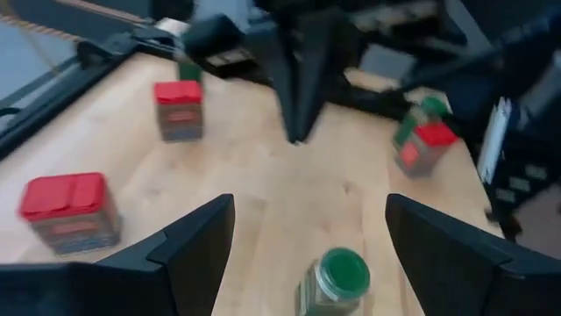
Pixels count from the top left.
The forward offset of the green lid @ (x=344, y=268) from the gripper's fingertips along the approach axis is four inches.
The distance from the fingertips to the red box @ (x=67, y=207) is ten inches.
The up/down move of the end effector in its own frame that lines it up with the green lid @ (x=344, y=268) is four inches down.
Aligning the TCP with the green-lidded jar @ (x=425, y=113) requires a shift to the right.
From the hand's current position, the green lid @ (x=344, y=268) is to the right.
